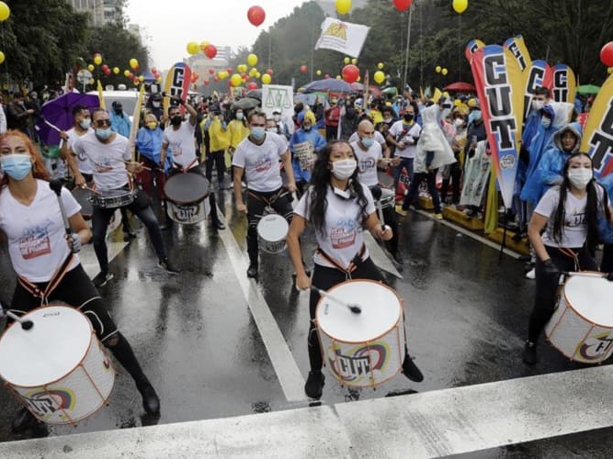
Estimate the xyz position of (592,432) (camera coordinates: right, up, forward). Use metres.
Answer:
(1.87, -1.33, 3.36)

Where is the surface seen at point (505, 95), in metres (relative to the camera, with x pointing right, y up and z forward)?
(2.47, 1.66, 6.37)

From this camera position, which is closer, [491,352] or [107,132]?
[491,352]

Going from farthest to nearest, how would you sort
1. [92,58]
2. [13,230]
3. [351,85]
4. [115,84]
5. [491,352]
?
1. [115,84]
2. [92,58]
3. [351,85]
4. [491,352]
5. [13,230]

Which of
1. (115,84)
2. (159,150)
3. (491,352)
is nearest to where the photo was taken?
(491,352)

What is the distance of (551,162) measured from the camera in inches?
218

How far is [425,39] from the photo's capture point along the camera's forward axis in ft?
133

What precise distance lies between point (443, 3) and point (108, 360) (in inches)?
1004

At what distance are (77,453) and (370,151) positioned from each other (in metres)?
4.81

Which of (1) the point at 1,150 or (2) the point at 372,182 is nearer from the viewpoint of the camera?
(1) the point at 1,150

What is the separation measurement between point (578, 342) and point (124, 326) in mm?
3944

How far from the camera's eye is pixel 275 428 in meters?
3.41

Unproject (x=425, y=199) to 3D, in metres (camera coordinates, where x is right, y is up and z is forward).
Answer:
(2.31, 0.58, 9.98)

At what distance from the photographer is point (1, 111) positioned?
438 inches

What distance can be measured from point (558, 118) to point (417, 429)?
184 inches

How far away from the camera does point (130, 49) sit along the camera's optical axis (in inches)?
1823

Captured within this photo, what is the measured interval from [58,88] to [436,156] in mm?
23572

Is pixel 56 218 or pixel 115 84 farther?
pixel 115 84

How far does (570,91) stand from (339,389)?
6259 mm

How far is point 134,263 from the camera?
6818mm

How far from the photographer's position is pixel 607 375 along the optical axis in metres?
4.04

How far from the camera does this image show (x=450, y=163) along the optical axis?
9.84 meters

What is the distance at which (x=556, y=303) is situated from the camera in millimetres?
3997
